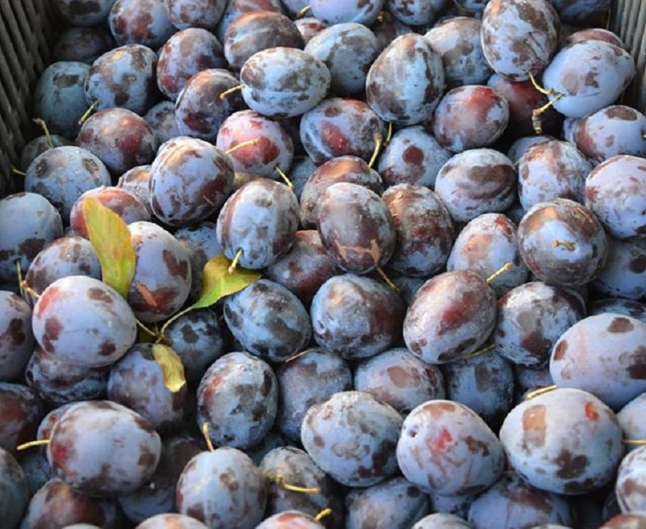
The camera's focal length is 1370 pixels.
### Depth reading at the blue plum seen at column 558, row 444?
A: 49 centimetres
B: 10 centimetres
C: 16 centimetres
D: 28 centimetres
A: 49 centimetres

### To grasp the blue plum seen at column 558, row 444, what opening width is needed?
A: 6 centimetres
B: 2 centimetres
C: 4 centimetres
C: 4 centimetres

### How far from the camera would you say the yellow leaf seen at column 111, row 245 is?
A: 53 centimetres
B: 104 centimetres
A: 53 centimetres

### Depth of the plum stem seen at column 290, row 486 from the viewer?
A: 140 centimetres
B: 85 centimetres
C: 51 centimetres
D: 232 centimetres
C: 51 centimetres

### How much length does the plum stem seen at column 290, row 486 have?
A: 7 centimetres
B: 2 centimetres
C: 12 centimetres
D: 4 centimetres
B: 2 centimetres

